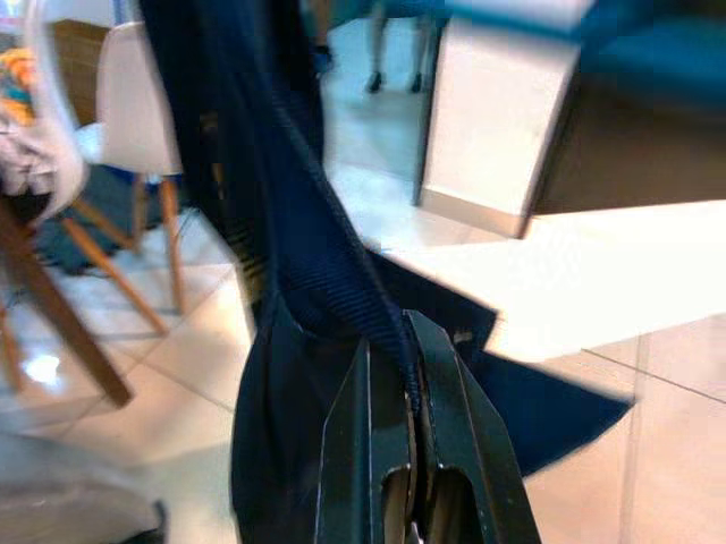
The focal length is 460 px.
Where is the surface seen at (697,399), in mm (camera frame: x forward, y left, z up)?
(918, -674, -275)

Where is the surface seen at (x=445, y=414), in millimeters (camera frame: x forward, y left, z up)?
(71, -13, -23)

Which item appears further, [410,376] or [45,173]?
[45,173]

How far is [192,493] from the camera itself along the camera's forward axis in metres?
0.854

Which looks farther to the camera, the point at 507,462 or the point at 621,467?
the point at 621,467

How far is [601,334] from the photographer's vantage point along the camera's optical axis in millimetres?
1035

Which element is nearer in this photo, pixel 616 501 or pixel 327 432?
pixel 327 432

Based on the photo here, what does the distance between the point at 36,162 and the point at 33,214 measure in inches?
3.76

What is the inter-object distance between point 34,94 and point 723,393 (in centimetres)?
145.7

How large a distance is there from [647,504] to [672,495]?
2.01 inches

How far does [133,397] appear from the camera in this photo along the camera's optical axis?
1.068 meters

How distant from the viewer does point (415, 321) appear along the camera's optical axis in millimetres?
87

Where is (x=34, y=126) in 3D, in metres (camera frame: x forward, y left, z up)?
(0.835, 0.608, 0.253)

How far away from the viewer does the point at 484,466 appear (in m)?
0.065

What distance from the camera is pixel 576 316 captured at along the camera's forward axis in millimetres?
1075

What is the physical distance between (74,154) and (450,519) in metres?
1.053

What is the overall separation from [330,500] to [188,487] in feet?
3.130

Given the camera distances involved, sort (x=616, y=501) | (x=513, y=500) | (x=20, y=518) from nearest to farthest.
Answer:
(x=513, y=500)
(x=20, y=518)
(x=616, y=501)

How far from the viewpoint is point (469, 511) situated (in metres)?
0.062

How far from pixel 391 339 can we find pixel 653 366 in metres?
1.101

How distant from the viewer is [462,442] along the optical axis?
0.067 m

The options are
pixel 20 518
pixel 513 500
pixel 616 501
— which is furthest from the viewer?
pixel 616 501

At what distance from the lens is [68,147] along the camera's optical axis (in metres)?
0.884
